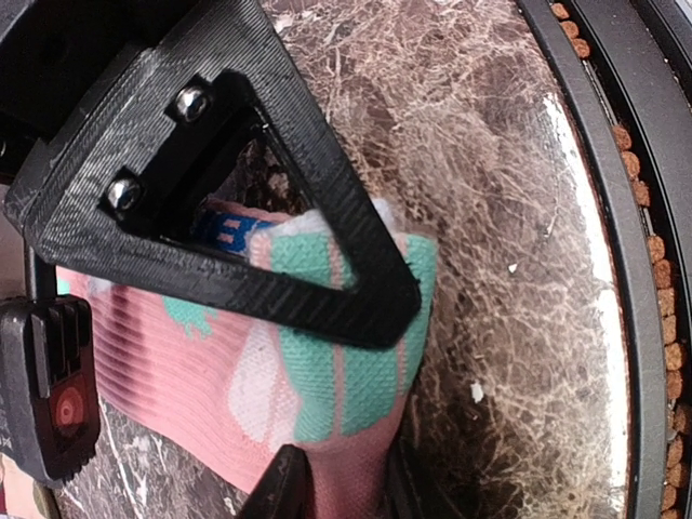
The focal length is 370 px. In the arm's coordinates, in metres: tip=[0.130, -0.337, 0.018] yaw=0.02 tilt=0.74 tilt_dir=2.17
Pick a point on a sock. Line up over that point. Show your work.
Sock: pixel (236, 386)
Going straight down, the gripper lands at: (345, 454)
Offset right in the picture ≈ -0.030 m
Offset up in the picture ≈ 0.018 m
Picture right, in the arm's axes = (cos(yaw), sin(yaw)) = (cos(0.02), sin(0.02)) = (1.000, 0.020)
Picture up, in the arm's axes = (-sin(yaw), cos(yaw)) = (-0.020, 1.000)
Move = offset right · picture right + offset up · picture up = -0.030 · (1.000, 0.020) + 0.018 · (-0.020, 1.000) = (-0.030, 0.017) m
Goal = tip + move = (0.130, -0.337) + (-0.030, 0.017) = (0.100, -0.320) m
Distance to move = √((-0.030)² + 0.017²) = 0.034 m
Lined up to begin with (within 0.02 m)? 0.034 ≥ 0.02, so no
